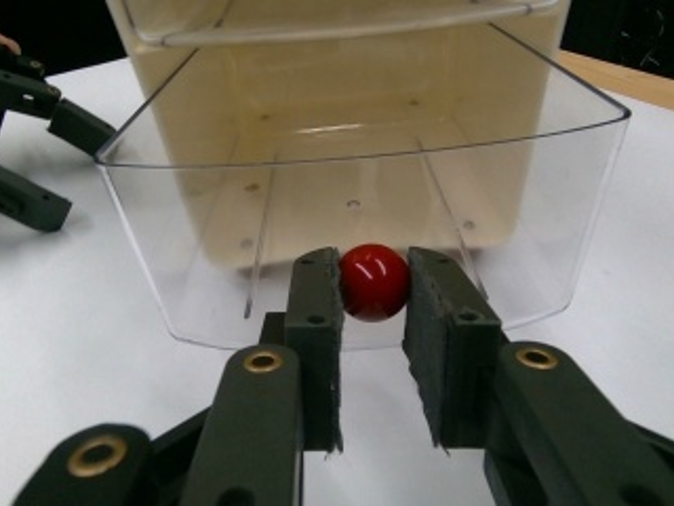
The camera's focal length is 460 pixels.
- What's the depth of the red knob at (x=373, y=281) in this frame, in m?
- Roughly 0.097 metres
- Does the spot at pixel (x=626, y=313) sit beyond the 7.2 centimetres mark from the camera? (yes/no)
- Yes
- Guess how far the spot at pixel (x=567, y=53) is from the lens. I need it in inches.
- Roughly 16.7 inches
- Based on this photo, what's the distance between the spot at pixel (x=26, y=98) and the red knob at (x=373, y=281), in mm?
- Roughly 269 millimetres
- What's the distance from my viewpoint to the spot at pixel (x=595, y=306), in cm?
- Roughly 18.2 centimetres
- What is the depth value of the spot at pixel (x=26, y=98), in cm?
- Roughly 26.3 centimetres
